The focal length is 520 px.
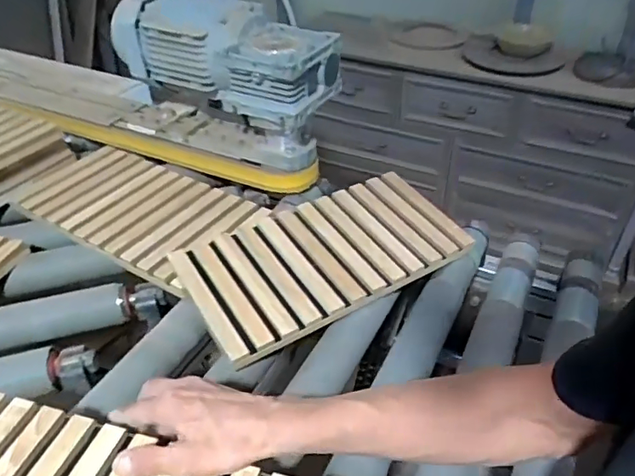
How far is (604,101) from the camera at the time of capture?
1426 mm

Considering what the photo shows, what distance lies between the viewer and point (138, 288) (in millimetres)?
696

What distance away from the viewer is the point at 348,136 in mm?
1838

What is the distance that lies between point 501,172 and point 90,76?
124.4cm

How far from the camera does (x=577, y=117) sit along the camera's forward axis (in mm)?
1463

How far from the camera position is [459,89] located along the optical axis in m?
1.561

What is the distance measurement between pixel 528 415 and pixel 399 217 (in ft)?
1.199

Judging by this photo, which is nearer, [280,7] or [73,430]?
[73,430]

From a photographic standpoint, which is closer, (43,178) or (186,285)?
(186,285)

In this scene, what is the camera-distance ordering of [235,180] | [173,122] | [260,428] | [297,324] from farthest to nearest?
[173,122]
[235,180]
[297,324]
[260,428]

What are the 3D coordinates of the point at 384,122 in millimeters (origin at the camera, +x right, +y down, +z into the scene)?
(230, -394, 1758)

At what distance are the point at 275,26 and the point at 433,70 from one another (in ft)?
3.071

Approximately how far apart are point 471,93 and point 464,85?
1.28 inches

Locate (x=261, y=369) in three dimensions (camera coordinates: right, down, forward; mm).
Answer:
(-62, 146, 578)

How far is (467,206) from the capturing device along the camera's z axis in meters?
1.806

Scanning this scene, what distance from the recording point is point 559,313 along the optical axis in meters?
0.659

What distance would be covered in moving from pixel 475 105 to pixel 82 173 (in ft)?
3.867

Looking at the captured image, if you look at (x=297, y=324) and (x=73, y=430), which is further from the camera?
(x=297, y=324)

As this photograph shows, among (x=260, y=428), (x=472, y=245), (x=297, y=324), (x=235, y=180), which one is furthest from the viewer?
(x=235, y=180)

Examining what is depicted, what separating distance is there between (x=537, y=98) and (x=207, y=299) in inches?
49.98

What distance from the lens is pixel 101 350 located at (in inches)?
27.05

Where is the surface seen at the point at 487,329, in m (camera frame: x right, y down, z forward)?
(0.209, 0.113, 0.627)

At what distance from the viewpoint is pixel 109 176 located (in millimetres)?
847
